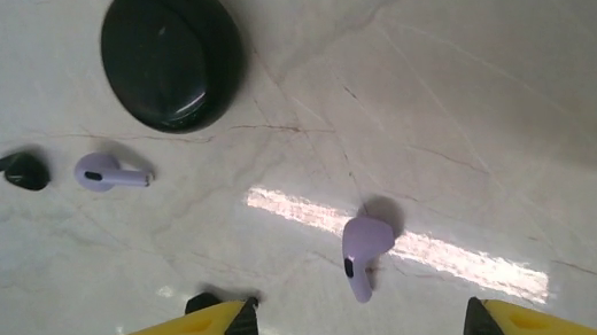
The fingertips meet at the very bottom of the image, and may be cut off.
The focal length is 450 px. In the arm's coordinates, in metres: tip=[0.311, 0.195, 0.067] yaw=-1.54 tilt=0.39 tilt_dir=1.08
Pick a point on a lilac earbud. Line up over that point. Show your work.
Lilac earbud: at (366, 235)
Where the gripper would land: (417, 221)
Error right in the picture ≈ -0.014 m
Error up in the picture ≈ -0.004 m
Picture right, in the arm's axes = (cos(yaw), sin(yaw)) = (cos(-1.54), sin(-1.54)) = (0.031, -1.000)
Picture up, in the arm's axes = (-sin(yaw), cos(yaw)) = (1.000, 0.031)
Move = error right × picture right + error up × picture up = -0.014 × (0.031, -1.000) + (-0.004) × (1.000, 0.031) = (-0.004, 0.014) m
New position = tip + move = (0.311, 0.195) + (-0.004, 0.014) = (0.307, 0.209) m
Distance to move = √((-0.004)² + 0.014²) = 0.015 m
Lined up to begin with (within 0.02 m)? 0.015 < 0.02, so yes
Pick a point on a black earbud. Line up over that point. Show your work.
Black earbud: at (22, 169)
Where the gripper would land: (417, 221)
Error right in the picture ≈ -0.173 m
Error up in the picture ≈ 0.002 m
Picture right, in the arm's axes = (cos(yaw), sin(yaw)) = (cos(-1.54), sin(-1.54)) = (0.031, -1.000)
Picture up, in the arm's axes = (-sin(yaw), cos(yaw)) = (1.000, 0.031)
Move = error right × picture right + error up × picture up = -0.173 × (0.031, -1.000) + 0.002 × (1.000, 0.031) = (-0.003, 0.173) m
New position = tip + move = (0.311, 0.195) + (-0.003, 0.173) = (0.308, 0.368) m
Distance to move = √((-0.003)² + 0.173²) = 0.173 m
Lined up to begin with (within 0.02 m)? 0.173 ≥ 0.02, so no
